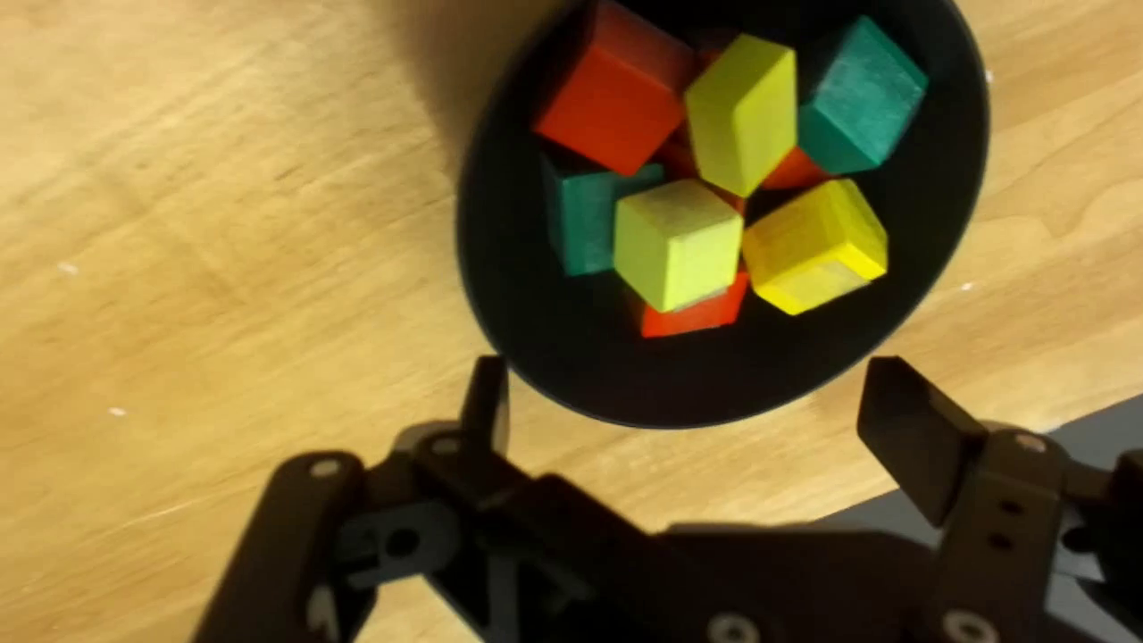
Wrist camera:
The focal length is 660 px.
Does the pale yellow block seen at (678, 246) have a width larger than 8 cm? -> No
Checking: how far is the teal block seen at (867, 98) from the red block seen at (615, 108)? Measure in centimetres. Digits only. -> 7.9
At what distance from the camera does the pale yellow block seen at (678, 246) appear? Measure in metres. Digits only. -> 0.211
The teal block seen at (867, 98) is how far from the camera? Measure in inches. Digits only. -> 8.0
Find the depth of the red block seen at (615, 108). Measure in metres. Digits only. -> 0.196
